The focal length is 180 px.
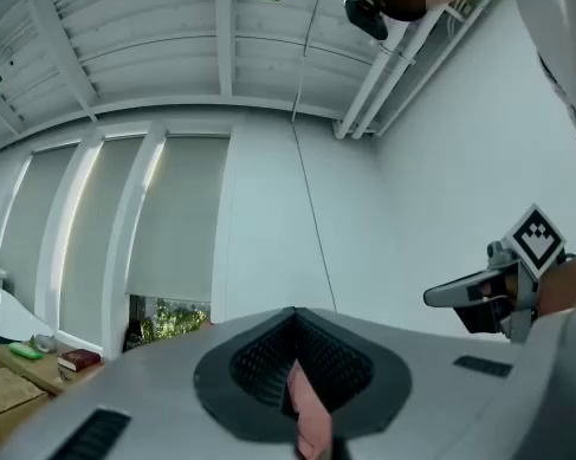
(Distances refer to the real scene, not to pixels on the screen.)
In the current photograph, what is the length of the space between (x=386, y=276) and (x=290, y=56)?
217.6 centimetres

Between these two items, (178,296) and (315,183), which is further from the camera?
(315,183)

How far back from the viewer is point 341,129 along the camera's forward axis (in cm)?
161.9

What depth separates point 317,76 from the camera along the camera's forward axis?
1.397m

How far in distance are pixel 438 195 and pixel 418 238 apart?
1.318 ft

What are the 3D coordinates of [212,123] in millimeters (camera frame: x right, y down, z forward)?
(-807, -1109, 1609)

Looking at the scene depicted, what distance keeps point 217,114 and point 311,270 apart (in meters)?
1.804

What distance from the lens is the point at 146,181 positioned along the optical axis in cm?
141.5

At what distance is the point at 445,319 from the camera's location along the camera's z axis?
1020 mm

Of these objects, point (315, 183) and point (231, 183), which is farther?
point (315, 183)

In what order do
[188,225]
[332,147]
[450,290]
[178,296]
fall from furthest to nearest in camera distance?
[332,147]
[188,225]
[178,296]
[450,290]

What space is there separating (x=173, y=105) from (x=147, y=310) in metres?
2.172

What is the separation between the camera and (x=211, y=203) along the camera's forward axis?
1.507m

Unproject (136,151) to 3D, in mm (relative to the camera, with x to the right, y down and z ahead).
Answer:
(-1697, -835, 1530)

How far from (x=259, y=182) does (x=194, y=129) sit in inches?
42.34

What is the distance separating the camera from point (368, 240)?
145.9 cm

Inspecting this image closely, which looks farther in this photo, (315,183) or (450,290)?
(315,183)

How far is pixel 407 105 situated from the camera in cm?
133.6

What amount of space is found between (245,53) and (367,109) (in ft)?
4.441

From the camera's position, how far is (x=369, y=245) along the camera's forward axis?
1447mm

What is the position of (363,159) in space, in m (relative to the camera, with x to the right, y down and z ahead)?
(0.819, -0.761, 1.740)

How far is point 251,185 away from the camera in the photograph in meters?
1.431

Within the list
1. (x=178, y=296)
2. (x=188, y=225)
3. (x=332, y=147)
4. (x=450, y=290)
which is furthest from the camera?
(x=332, y=147)
